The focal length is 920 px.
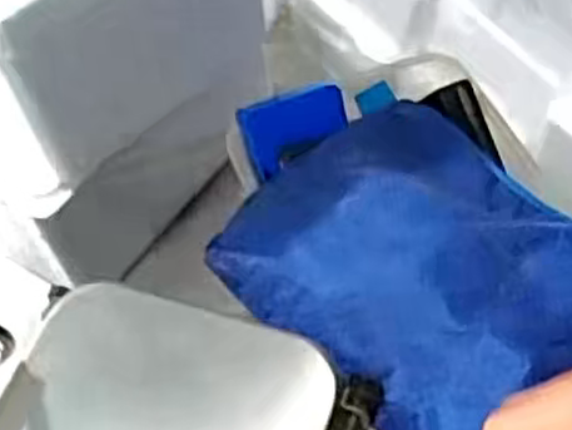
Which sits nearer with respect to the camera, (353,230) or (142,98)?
(353,230)

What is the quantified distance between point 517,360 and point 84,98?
297mm

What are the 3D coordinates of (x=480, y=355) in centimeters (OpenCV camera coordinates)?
(10.3, 7.5, 48.3)

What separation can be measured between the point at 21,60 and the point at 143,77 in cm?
9.3

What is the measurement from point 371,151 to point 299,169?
1.87 inches

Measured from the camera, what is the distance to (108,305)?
0.474 m

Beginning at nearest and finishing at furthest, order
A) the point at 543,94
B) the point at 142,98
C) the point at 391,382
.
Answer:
1. the point at 391,382
2. the point at 142,98
3. the point at 543,94

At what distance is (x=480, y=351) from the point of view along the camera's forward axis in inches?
19.04

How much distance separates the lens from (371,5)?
137.3 cm

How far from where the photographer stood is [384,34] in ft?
4.532

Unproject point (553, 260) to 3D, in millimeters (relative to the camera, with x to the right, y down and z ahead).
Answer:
(153, 26, 514)

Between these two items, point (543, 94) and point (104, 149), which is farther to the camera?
point (543, 94)

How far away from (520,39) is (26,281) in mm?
742

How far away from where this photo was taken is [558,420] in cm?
39.7

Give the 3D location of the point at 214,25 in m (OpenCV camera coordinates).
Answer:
(-0.044, -0.119, 0.591)

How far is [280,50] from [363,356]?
145.0cm

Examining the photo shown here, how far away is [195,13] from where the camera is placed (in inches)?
22.65

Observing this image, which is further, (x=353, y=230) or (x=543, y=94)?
(x=543, y=94)

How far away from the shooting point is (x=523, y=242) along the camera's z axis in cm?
51.8

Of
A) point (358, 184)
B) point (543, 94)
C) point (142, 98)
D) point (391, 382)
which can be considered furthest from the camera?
point (543, 94)

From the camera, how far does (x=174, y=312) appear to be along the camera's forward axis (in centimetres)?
47.7

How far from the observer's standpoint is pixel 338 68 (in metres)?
1.472

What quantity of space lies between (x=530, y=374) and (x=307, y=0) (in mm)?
1103
